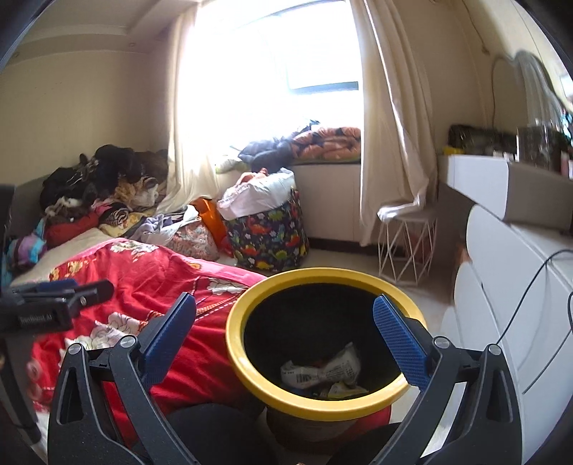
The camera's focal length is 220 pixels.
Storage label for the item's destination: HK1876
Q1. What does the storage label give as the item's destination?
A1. The label gives the destination as HK1876.

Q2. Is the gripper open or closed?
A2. The gripper is open, with its two fingers spread wide apart.

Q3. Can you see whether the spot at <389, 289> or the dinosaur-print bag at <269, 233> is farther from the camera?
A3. The dinosaur-print bag at <269, 233>.

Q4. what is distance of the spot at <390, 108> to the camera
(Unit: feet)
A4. Roughly 3.2 ft.

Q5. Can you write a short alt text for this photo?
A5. A gripper's view of a cluttered bedroom, with its fingers reaching toward a round bin beside a bed.

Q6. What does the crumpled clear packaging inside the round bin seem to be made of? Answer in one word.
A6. Plastic

